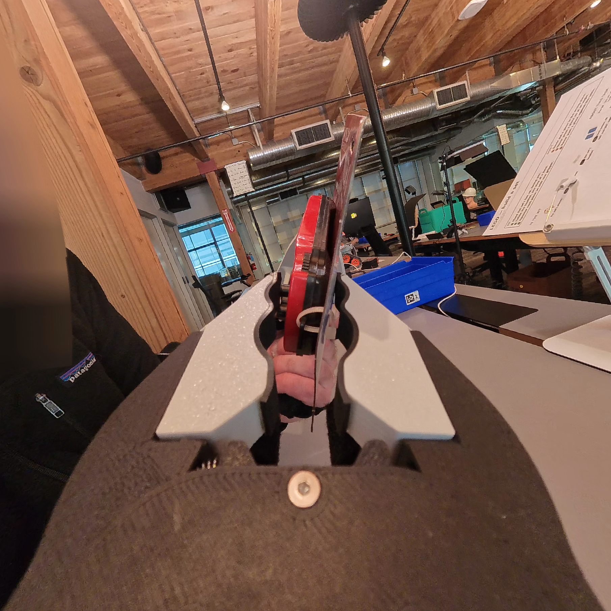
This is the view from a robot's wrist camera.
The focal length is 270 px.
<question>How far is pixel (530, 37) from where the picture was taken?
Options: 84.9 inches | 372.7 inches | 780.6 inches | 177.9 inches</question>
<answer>177.9 inches</answer>
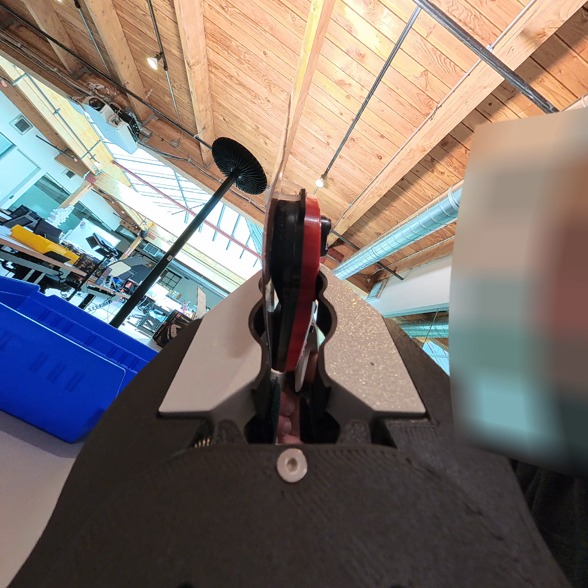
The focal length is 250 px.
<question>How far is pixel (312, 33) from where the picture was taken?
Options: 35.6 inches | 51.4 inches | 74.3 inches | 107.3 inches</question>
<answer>74.3 inches</answer>
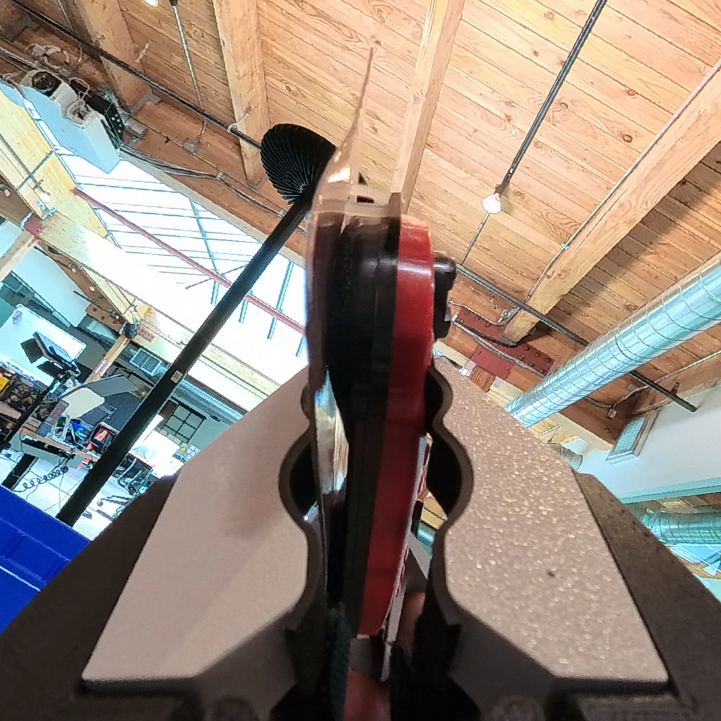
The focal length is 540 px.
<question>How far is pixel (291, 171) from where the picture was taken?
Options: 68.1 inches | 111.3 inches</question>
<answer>68.1 inches</answer>
